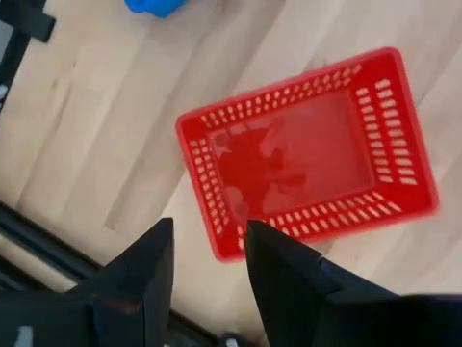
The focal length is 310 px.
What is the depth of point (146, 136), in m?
0.293
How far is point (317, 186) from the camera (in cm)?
27.0
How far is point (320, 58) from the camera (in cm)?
25.9
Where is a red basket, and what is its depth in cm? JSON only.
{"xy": [304, 149], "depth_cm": 26.8}
